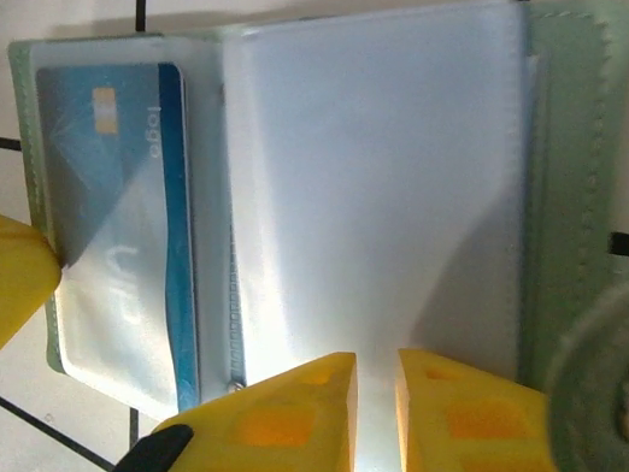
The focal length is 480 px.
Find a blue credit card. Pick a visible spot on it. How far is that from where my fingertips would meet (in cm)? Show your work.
Where the fingertips would meet: at (376, 376), depth ≈ 9.3 cm
Blue credit card: at (113, 118), depth ≈ 11.7 cm
Ahead = object depth − fingertip depth = 11.7 − 9.3 = 2.4 cm
Right of the fingertips ≈ -6.5 cm
Down from the fingertips ≈ -5.5 cm
Distance = √(ahead² + right² + down²) = √(2.4² + (-6.5)² + (-5.5)²) = 8.8 cm
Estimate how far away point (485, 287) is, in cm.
8.4
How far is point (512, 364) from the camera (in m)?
0.084
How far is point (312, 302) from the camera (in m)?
0.098
